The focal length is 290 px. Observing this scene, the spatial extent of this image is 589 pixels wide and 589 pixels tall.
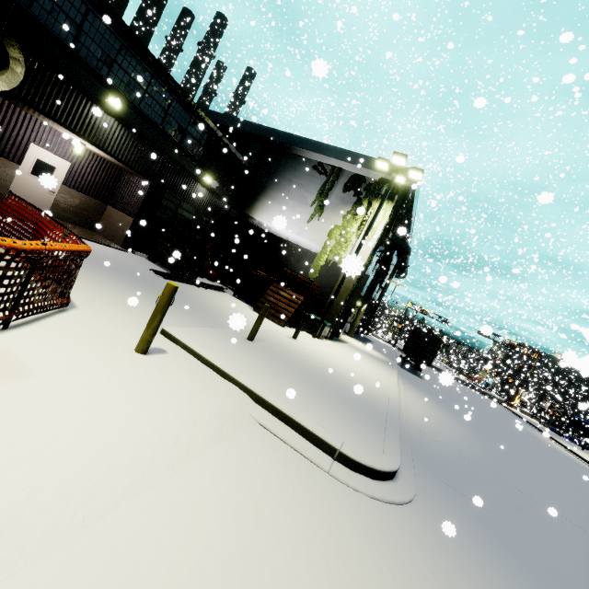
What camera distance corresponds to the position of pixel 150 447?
3.16 metres

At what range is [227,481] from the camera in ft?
11.0

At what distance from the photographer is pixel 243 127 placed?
798 inches

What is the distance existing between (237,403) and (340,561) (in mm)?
2592

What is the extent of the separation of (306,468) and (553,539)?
20.2 feet

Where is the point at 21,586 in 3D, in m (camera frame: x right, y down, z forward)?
(-1.64, 1.76, 1.77)

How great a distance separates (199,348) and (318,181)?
52.1 feet

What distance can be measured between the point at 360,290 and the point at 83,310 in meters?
17.5

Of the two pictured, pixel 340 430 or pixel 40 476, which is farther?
pixel 340 430

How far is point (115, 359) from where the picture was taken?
446 cm

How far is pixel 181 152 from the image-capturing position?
14.6m

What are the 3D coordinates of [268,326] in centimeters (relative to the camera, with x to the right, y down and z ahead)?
(-118, 143, 1324)

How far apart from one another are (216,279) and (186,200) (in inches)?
200

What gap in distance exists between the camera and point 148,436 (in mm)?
3266

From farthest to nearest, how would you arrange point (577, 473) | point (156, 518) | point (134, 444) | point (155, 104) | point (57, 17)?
1. point (577, 473)
2. point (155, 104)
3. point (57, 17)
4. point (134, 444)
5. point (156, 518)

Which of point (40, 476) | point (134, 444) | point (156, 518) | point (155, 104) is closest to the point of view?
point (40, 476)

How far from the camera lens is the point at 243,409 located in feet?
16.3

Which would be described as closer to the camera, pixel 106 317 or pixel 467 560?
pixel 467 560

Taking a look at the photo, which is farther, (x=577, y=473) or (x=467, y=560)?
(x=577, y=473)

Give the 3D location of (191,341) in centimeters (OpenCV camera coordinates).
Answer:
(-215, 99, 616)

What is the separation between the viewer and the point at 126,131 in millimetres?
12086

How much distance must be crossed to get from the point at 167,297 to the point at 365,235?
1214 cm

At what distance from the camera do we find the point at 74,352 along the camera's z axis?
4.10 meters
